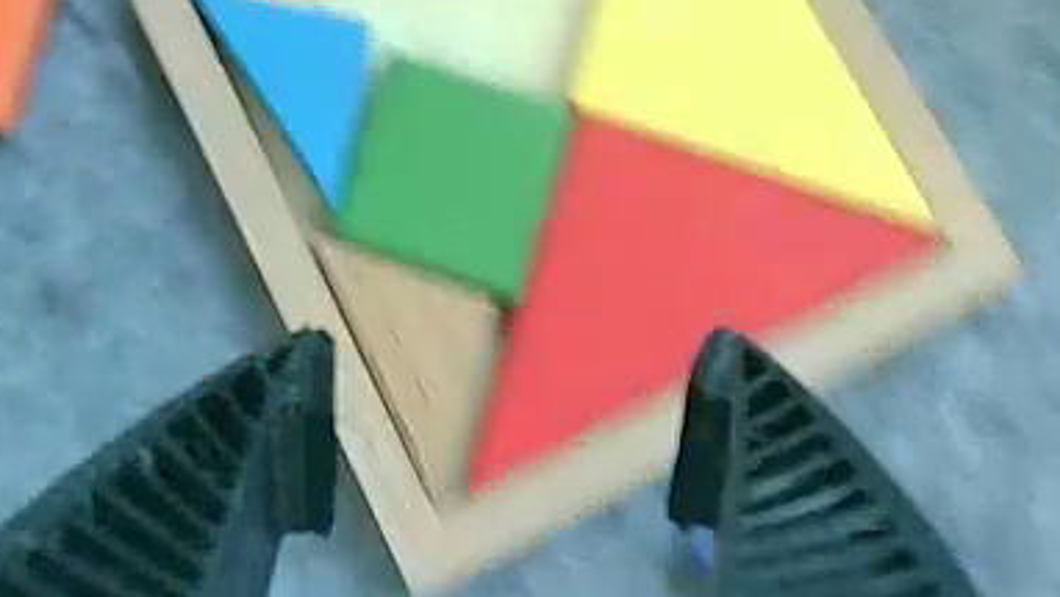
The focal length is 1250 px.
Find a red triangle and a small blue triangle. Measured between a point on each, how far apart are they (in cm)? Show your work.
Red triangle: at (659, 256), depth ≈ 21.8 cm
Small blue triangle: at (303, 73), depth ≈ 22.6 cm
Gap in the image plane ≈ 7.0 cm
Depth gap = 22.6 − 21.8 = 0.8 cm
Total distance = √(gap in the image plane² + depth gap²) = √(7.0² + 0.8²) = 7.0 cm
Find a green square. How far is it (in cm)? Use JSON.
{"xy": [456, 176], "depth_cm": 22.1}
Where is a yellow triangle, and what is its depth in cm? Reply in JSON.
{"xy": [728, 34], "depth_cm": 22.8}
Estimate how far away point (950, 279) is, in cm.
21.9
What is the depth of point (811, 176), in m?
0.222
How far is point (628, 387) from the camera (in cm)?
21.3
